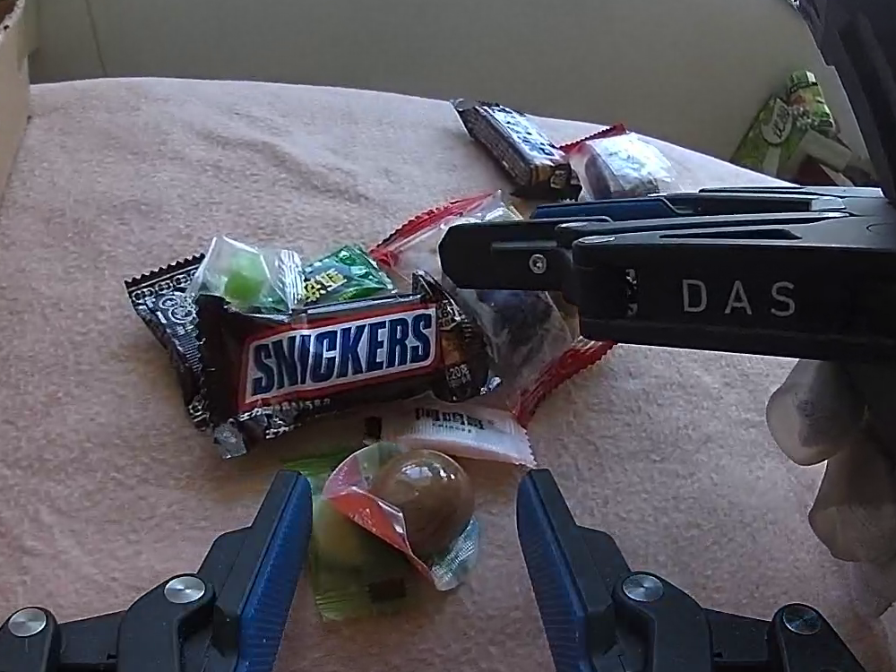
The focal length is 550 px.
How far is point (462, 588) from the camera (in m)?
0.125
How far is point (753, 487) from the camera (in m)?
0.170
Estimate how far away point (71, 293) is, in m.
0.152
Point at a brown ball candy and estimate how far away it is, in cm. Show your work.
Position in the image: (425, 484)
Opposite edges: (399, 455), (457, 537)
Size in the image = sqrt((457 - 399)**2 + (537 - 455)**2) = 100 px
Actual size ~ 2.3 cm
Depth = focal length * actual size / size in the image = 550 * 2.3 / 100 = 12.7 cm
